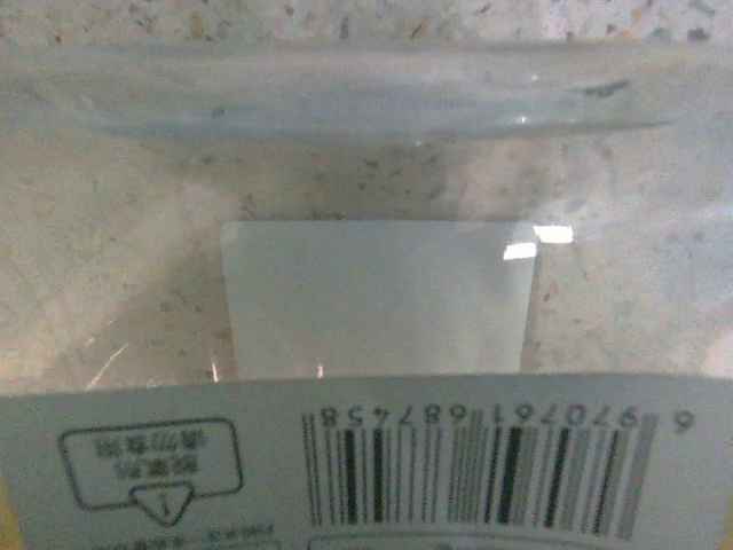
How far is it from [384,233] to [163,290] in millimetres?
47

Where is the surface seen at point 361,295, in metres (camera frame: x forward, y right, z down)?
(0.091, -0.001, 0.003)

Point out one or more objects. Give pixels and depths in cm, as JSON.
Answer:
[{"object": "barcode-labelled bottle", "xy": [378, 298], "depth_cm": 9.2}]

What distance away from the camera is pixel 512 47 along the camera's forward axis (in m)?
0.075

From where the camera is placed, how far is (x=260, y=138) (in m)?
0.081

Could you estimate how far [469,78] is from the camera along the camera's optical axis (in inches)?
3.04

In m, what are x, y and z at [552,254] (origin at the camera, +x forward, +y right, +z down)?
(0.088, 0.036, -0.005)

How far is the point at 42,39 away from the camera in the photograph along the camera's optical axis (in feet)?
0.249

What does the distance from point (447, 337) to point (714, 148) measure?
0.060 m

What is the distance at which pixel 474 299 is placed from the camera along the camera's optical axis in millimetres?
92

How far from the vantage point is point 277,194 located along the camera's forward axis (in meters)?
0.085

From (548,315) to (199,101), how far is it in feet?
0.259

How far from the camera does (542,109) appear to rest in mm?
79

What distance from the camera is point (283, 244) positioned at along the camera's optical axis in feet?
0.289

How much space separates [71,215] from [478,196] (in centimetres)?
7.9
